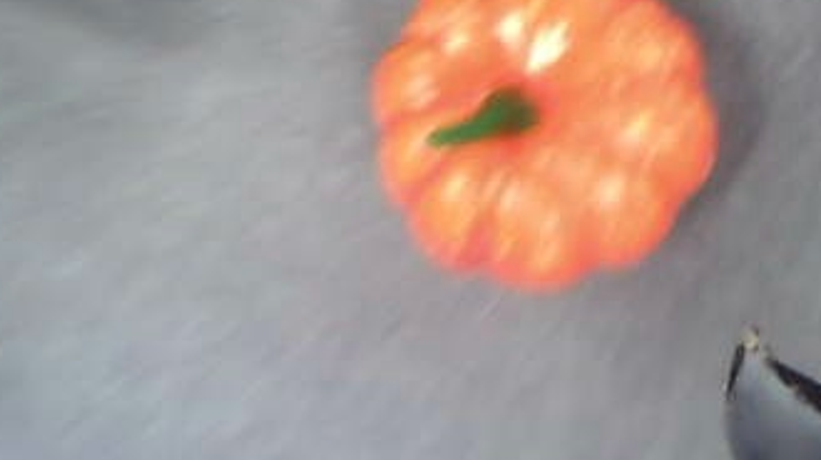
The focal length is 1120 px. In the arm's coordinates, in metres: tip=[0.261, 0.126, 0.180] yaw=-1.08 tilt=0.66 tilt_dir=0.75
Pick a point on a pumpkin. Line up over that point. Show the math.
Pumpkin: pixel (546, 113)
Spot straight below the gripper: (456, 425)
Offset right in the image ≈ 0.026 m
Offset up in the image ≈ 0.068 m
Image right, in the arm's axes = (cos(yaw), sin(yaw)) = (cos(-1.08), sin(-1.08)) = (0.471, -0.882)
Image up, in the arm's axes = (-sin(yaw), cos(yaw)) = (0.882, 0.471)
Move = offset right × image right + offset up × image up = 0.026 × (0.471, -0.882) + 0.068 × (0.882, 0.471) = (0.072, 0.009) m
New position = tip + move = (0.261, 0.126) + (0.072, 0.009) = (0.333, 0.135) m
Distance to move = √(0.072² + 0.009²) = 0.073 m
Lined up before the move (within 0.02 m)? 0.073 ≥ 0.02, so no
